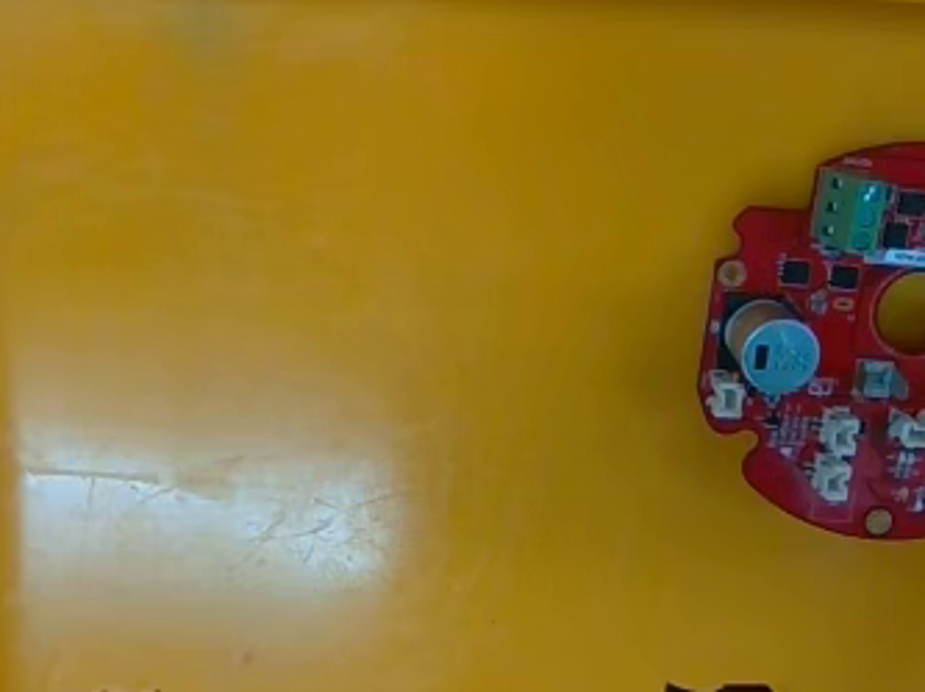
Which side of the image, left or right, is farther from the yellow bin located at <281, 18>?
right

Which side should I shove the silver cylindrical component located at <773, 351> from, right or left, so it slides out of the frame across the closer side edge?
left

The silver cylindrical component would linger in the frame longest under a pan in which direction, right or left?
right

